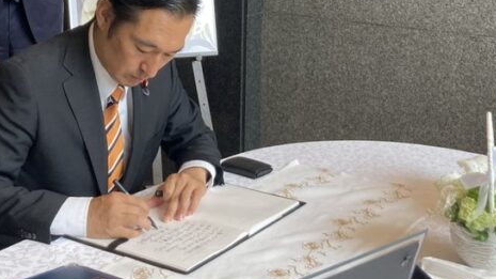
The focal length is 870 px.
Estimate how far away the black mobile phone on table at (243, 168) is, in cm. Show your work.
Edge pixels: (222, 160), (271, 173)
Actual size ≈ 11.3 cm
Size in pixels = √((271 - 222)² + (173 - 160)²) = 51 px
Depth = focal length · actual size / size in pixels = 870 · 11.3 / 51 = 192.8 cm
